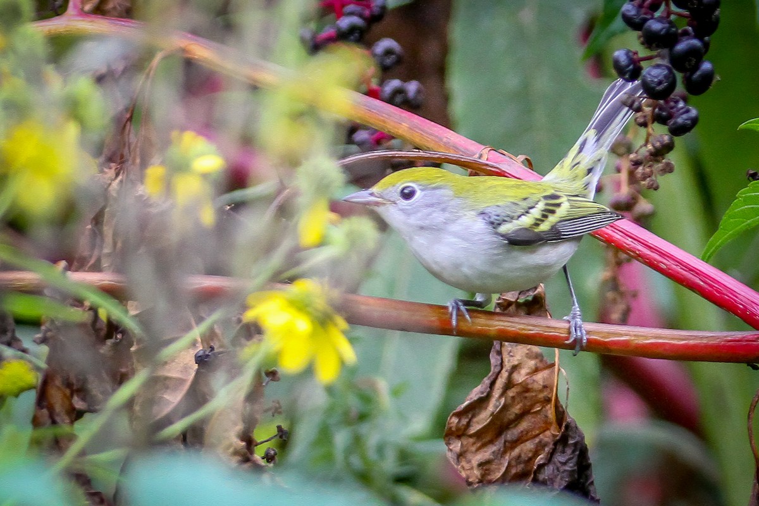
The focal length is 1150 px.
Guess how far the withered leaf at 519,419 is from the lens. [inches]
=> Estimated at 14.8 in.
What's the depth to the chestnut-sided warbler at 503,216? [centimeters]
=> The depth is 43.5 cm.
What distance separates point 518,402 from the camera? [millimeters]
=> Roughly 374 mm.
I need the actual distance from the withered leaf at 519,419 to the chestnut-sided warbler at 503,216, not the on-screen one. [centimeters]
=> Close to 9.1 cm.
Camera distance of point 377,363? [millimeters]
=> Somewhere near 471 mm.
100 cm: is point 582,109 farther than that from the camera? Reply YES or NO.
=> NO
